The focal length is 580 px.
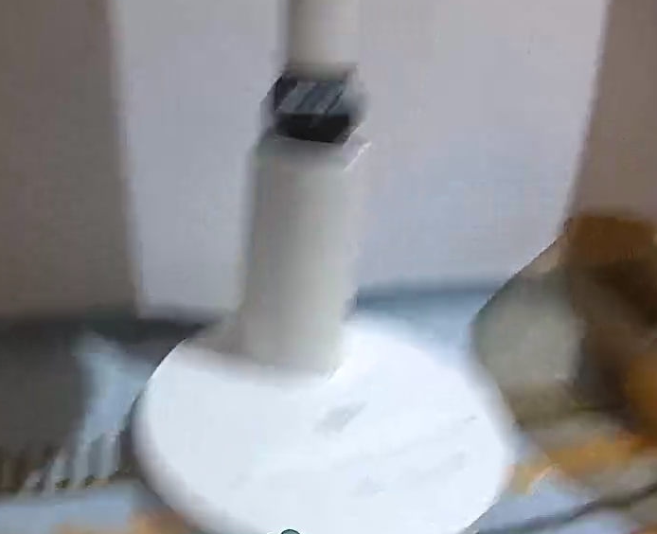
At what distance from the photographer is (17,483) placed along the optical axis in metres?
0.192

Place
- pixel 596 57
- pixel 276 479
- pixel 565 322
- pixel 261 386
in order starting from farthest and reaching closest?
1. pixel 565 322
2. pixel 596 57
3. pixel 261 386
4. pixel 276 479

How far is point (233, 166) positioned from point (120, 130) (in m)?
0.058

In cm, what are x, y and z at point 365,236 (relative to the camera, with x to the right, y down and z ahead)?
(2.1, -1.8, 32.8)

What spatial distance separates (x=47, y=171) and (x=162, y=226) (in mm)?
65

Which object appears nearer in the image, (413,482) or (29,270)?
(413,482)

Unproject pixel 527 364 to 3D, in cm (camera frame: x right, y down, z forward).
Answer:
(11.7, 5.1, 32.2)

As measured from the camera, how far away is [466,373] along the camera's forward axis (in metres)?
0.273

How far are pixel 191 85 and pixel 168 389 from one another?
0.142 m

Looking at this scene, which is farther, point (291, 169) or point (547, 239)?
point (547, 239)

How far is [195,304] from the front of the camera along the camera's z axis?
0.310m

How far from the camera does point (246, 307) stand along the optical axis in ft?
0.816

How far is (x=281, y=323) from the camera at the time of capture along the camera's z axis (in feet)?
0.791

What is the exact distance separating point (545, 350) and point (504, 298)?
0.157 ft

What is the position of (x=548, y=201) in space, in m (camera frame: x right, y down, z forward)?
(0.144, -0.049, 0.363)

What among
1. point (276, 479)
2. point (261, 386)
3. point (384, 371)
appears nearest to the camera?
point (276, 479)

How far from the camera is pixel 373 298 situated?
1.135 feet

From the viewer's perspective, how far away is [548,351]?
1.110 feet

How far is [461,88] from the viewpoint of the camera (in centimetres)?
31.0

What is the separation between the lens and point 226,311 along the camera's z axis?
1.041 feet

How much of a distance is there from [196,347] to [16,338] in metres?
0.102

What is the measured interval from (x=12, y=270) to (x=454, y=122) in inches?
9.80

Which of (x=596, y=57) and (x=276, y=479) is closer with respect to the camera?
(x=276, y=479)
